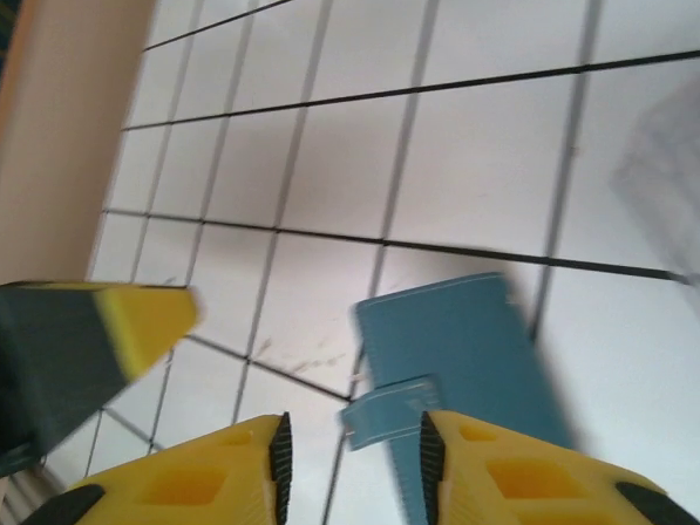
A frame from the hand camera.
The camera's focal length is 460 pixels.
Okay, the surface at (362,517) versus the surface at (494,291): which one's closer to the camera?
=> surface at (494,291)
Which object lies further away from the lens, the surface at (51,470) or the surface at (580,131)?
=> surface at (51,470)
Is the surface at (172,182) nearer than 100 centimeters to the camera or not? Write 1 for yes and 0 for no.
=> 1
